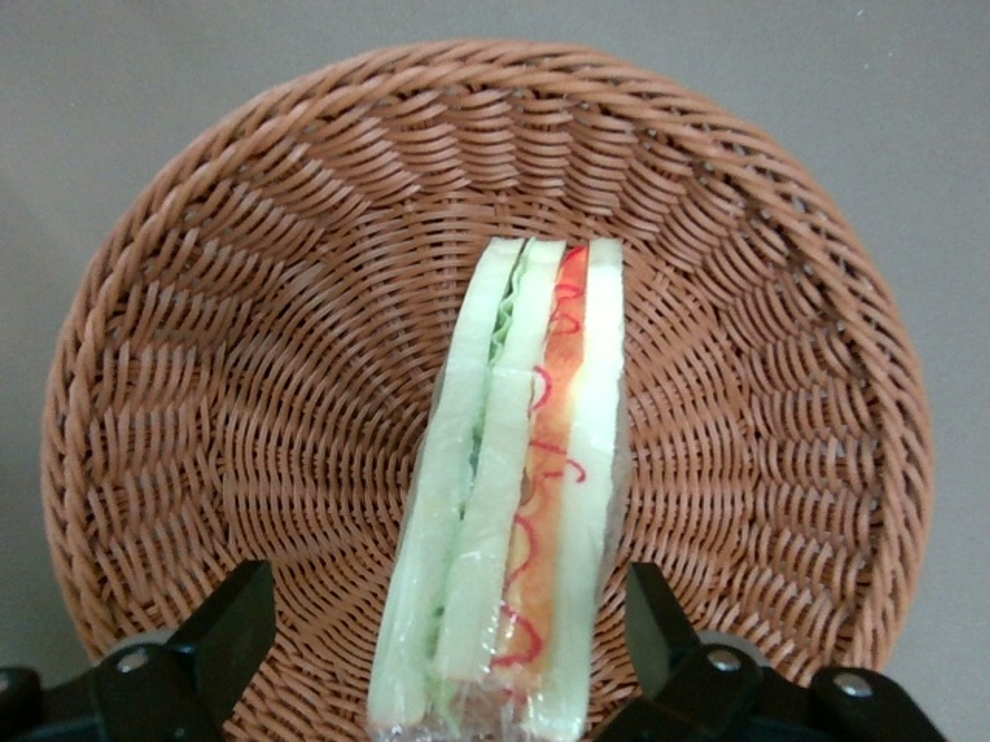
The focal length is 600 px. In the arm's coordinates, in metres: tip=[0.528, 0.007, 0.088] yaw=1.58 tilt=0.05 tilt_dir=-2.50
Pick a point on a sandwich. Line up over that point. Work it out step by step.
Sandwich: at (512, 495)
Spot straight below the gripper: (454, 570)
Error right in the picture ≈ 0.016 m
Error up in the picture ≈ 0.025 m
Picture right, in the arm's axes = (cos(yaw), sin(yaw)) = (cos(1.58), sin(1.58)) = (-0.009, 1.000)
Picture up, in the arm's axes = (-sin(yaw), cos(yaw)) = (-1.000, -0.009)
Move = error right * picture right + error up * picture up = 0.016 * (-0.009, 1.000) + 0.025 * (-1.000, -0.009) = (-0.025, 0.016) m
Goal = tip + move = (0.528, 0.007) + (-0.025, 0.016) = (0.503, 0.023) m
Distance to move = sqrt((-0.025)^2 + 0.016^2) = 0.030 m
Lined up before moving (within 0.02 m)? 0.030 >= 0.02, so no
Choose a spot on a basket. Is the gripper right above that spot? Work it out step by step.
Basket: at (231, 388)
Spot straight below the gripper: (454, 570)
Error right in the picture ≈ -0.096 m
Error up in the picture ≈ 0.040 m
Picture right, in the arm's axes = (cos(yaw), sin(yaw)) = (cos(1.58), sin(1.58)) = (-0.009, 1.000)
Picture up, in the arm's axes = (-sin(yaw), cos(yaw)) = (-1.000, -0.009)
Move = error right * picture right + error up * picture up = -0.096 * (-0.009, 1.000) + 0.040 * (-1.000, -0.009) = (-0.039, -0.096) m
Goal = tip + move = (0.528, 0.007) + (-0.039, -0.096) = (0.489, -0.089) m
Distance to move = sqrt((-0.039)^2 + (-0.096)^2) = 0.104 m
Lined up (within 0.02 m)? 0.104 >= 0.02, so no
